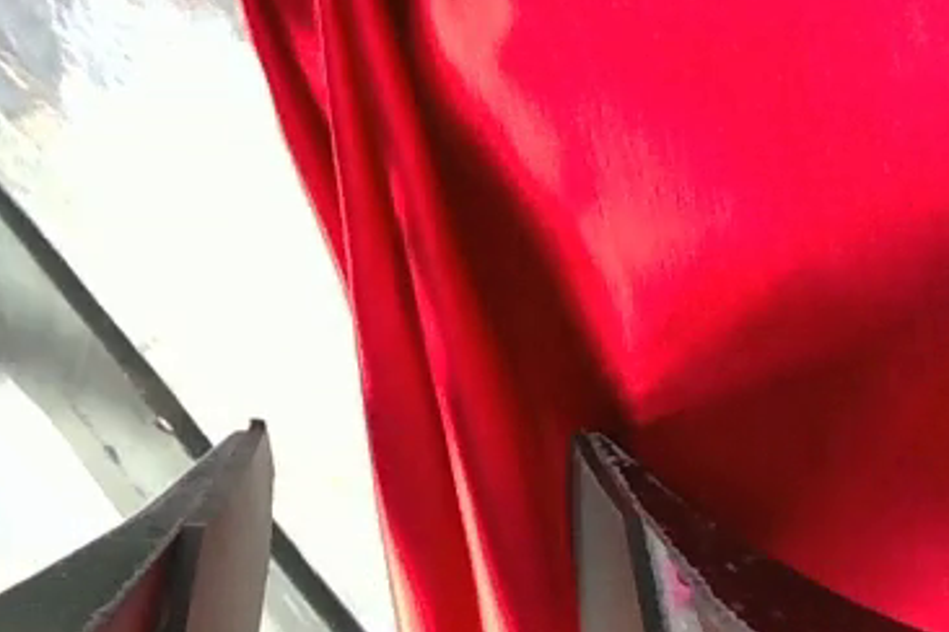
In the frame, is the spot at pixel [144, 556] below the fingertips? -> yes
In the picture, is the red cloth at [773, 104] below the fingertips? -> no
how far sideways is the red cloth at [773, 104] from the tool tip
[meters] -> 0.037 m to the right
